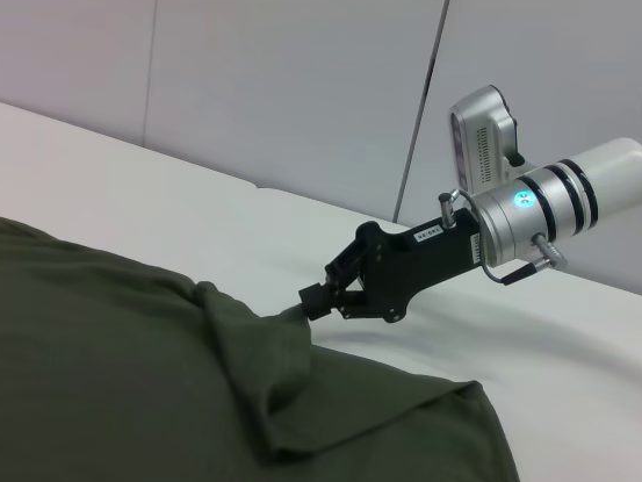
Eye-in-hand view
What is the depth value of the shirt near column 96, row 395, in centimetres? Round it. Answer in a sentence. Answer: From the viewpoint of this photo, the shirt near column 96, row 395 is 42 centimetres away.
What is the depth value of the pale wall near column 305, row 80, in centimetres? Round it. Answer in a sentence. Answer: From the viewpoint of this photo, the pale wall near column 305, row 80 is 85 centimetres away.
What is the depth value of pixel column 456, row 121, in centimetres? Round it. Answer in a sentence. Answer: From the viewpoint of this photo, pixel column 456, row 121 is 53 centimetres away.
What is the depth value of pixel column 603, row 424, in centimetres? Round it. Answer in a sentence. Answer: From the viewpoint of this photo, pixel column 603, row 424 is 50 centimetres away.
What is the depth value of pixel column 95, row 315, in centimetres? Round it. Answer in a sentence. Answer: From the viewpoint of this photo, pixel column 95, row 315 is 50 centimetres away.
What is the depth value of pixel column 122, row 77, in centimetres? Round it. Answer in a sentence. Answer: From the viewpoint of this photo, pixel column 122, row 77 is 92 centimetres away.
